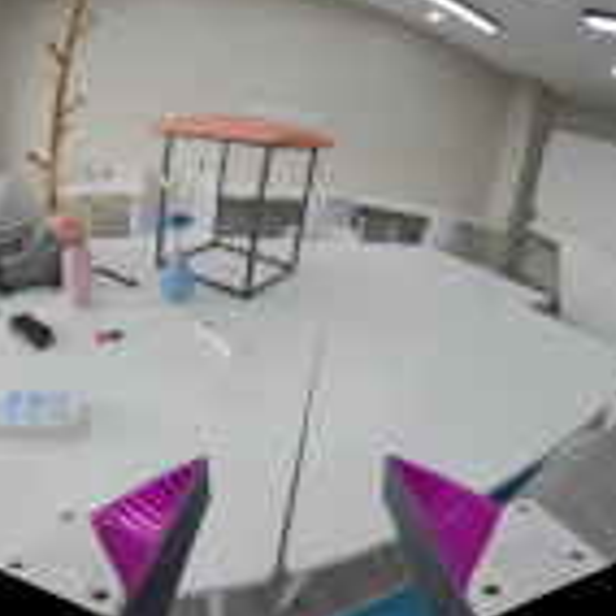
Estimate the camera's range to the whiteboard at (605, 206).
A) 292 cm
B) 62 cm
C) 174 cm
D) 103 cm
A)
Estimate the camera's range to the small orange-topped table at (240, 132).
A) 168 cm
B) 342 cm
C) 82 cm
C)
Quick one: depth of point (127, 375)?
A) 65 cm
B) 31 cm
A)
Work out how far the white table at (336, 379) is from the camera's viewpoint.
A) 52 cm
B) 76 cm
C) 112 cm
D) 35 cm
B)
